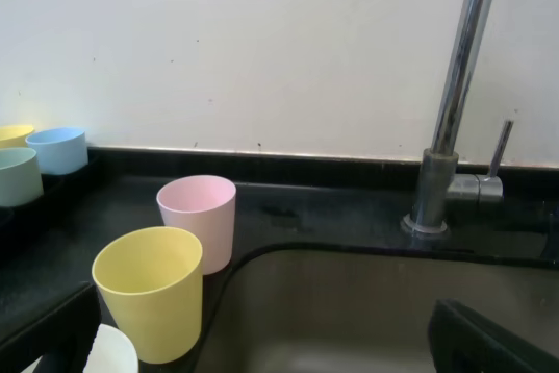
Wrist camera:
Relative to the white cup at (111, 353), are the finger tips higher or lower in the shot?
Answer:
Higher.
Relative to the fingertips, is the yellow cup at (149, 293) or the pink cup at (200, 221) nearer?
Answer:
The yellow cup.
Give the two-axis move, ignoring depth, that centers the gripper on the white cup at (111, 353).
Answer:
Left 0.078m, then down 0.078m.
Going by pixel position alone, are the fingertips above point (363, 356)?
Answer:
Yes.
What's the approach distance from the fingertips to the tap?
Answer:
Approximately 0.293m.
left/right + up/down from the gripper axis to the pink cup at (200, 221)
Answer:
Left 0.061m, then down 0.096m.
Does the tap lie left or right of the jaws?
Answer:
Right.
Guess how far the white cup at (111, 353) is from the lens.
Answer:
Approximately 0.172m.
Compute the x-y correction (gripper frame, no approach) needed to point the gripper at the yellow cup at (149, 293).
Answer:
Left 0.074m, then down 0.084m.
